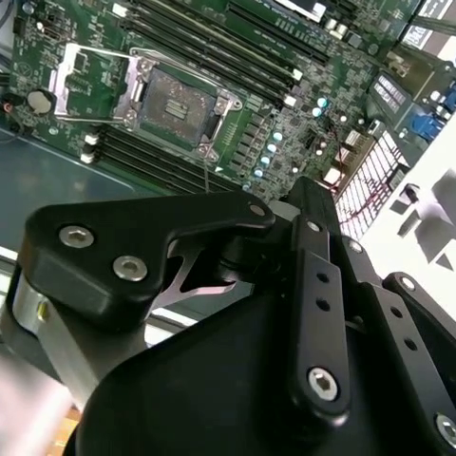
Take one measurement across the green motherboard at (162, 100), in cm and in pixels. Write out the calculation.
True size ≈ 31.1 cm
Edge pixels: (22, 100), (365, 100)
Apparent size = 365 − 22 = 343 px
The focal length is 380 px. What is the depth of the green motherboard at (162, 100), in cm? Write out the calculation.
Depth = focal length × true size ÷ apparent size = 380 × 31.1 ÷ 343 = 34.5 cm
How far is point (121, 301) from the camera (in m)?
0.069
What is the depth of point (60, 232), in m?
0.075
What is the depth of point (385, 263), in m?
0.445
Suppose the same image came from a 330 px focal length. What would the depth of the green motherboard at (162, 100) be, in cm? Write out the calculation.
Depth = focal length × true size ÷ apparent size = 330 × 31.1 ÷ 343 = 29.9 cm
